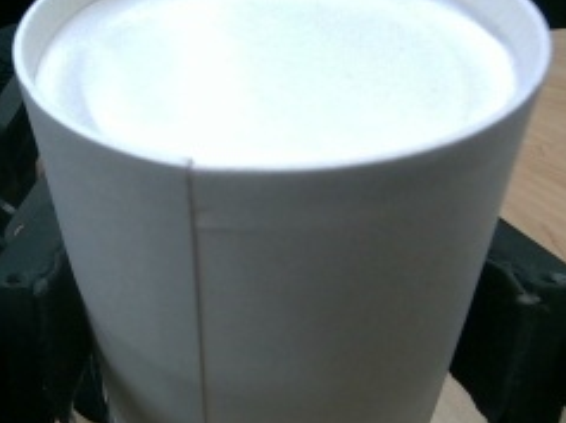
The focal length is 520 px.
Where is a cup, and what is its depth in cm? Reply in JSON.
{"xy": [281, 72], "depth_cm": 6.1}
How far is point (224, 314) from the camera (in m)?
0.053
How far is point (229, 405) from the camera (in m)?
0.062
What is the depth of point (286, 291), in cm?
5.0
